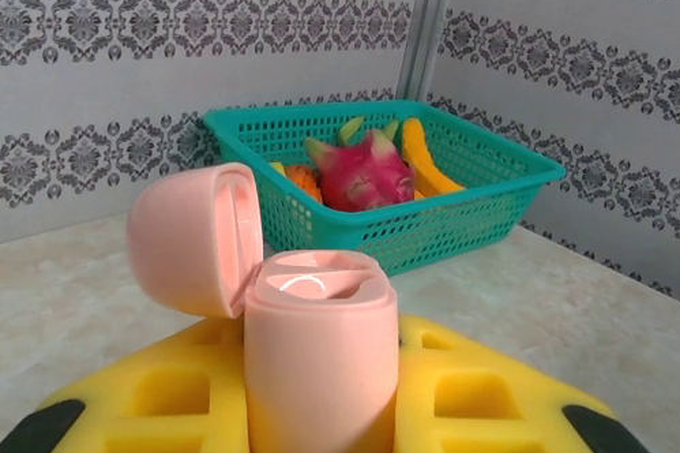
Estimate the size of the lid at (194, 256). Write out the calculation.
Actual span ≈ 2.1 cm
Edge pixels: (194, 169), (194, 314)
Span in the image = 314 - 169 = 145 px
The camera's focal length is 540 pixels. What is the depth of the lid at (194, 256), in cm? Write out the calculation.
Distance = focal length * actual span / span in the image = 540 * 2.1 / 145 = 7.8 cm
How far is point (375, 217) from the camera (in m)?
0.427
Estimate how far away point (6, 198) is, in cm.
48.4
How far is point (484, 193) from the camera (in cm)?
51.2
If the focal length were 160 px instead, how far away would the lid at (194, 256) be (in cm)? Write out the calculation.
Distance = focal length * actual span / span in the image = 160 * 2.1 / 145 = 2.3 cm
